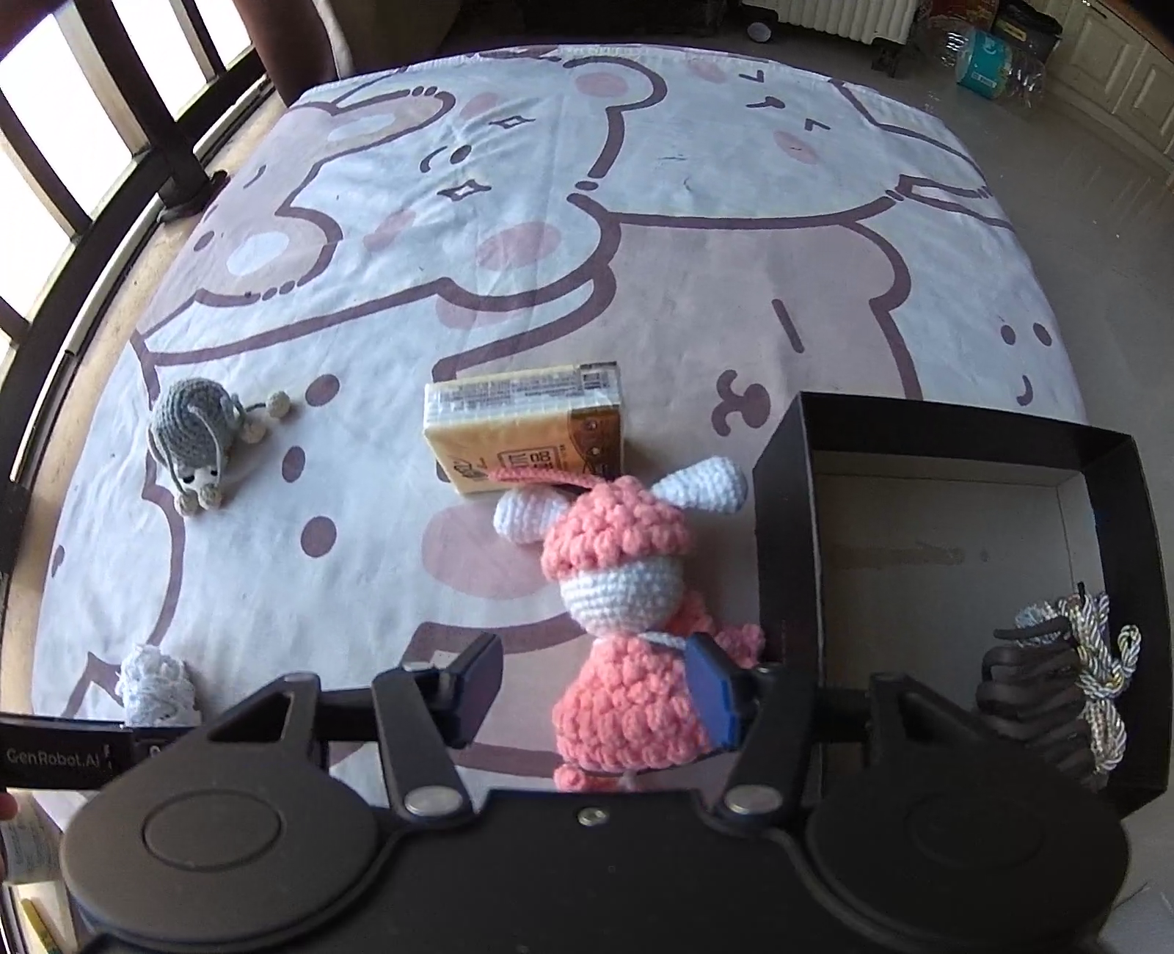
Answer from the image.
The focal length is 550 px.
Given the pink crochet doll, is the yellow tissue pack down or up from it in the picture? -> up
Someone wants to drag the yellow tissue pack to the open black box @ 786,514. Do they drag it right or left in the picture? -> right
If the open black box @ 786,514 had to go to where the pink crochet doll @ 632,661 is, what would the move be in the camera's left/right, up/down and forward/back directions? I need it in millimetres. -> left 56 millimetres, then down 49 millimetres, then back 10 millimetres
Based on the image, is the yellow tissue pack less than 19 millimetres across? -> nope
